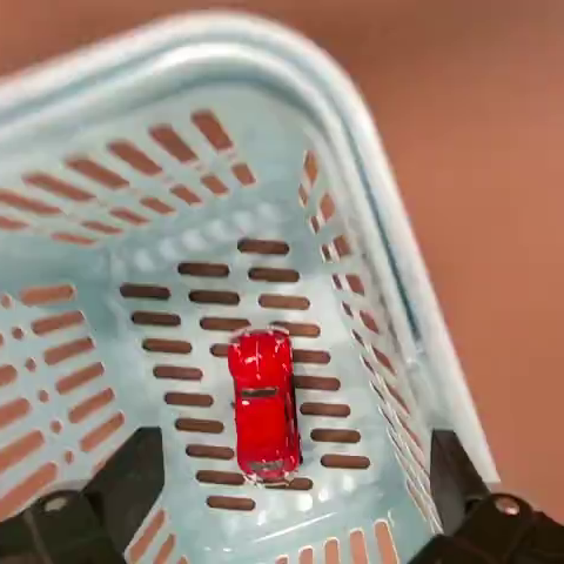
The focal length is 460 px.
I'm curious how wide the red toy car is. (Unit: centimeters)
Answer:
4.1 cm
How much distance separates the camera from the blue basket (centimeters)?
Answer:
26.8 cm
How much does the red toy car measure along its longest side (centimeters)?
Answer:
10.4 cm
